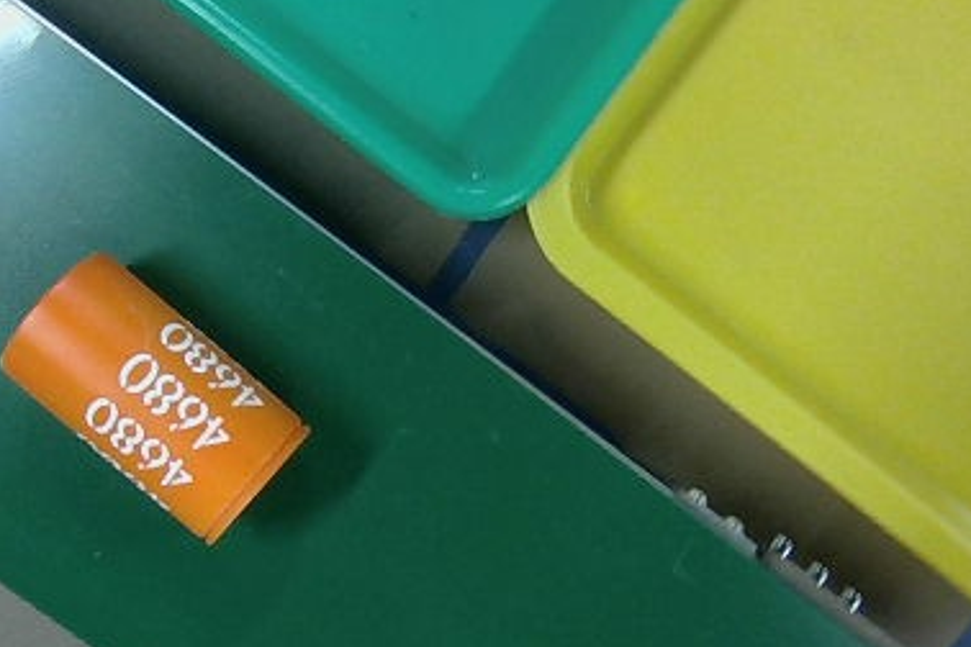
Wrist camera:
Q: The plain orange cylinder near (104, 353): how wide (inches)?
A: 1.8
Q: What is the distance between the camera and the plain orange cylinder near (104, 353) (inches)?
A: 13.3
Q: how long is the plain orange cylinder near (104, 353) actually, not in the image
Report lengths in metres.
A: 0.083
